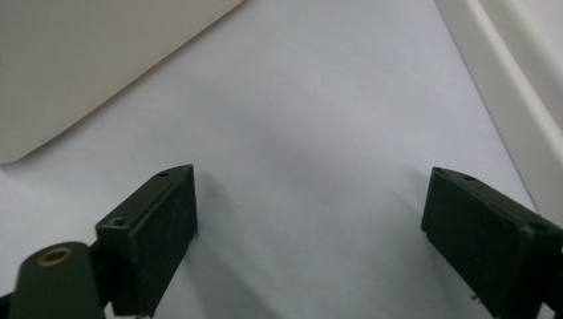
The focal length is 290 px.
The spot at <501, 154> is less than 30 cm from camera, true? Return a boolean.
true
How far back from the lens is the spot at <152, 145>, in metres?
0.132 m.
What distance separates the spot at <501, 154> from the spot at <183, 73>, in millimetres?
Looks like 154 mm.
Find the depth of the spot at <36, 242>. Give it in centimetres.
It's roughly 11.5 cm from the lens.
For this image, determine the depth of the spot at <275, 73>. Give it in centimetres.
It's 14.8 cm away.
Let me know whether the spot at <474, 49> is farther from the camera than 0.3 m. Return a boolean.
false
